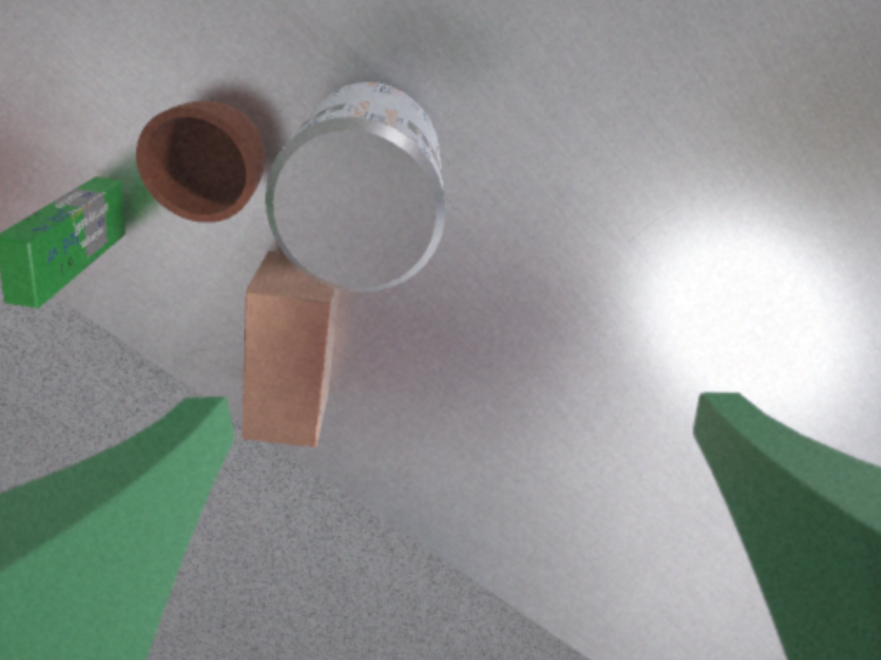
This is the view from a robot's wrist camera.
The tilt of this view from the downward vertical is 28 degrees.
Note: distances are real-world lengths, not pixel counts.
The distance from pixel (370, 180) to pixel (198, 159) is 14.8 cm.
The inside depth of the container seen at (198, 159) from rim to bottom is 3.7 cm.
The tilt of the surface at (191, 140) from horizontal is 0 degrees.
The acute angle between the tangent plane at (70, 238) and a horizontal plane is 90 degrees.
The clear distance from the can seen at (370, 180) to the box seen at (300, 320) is 3.2 cm.
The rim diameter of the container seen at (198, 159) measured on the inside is 4.8 cm.
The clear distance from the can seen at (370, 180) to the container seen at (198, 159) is 1.9 cm.
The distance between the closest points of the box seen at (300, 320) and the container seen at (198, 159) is 3.4 cm.
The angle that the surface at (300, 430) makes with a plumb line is 90 degrees.
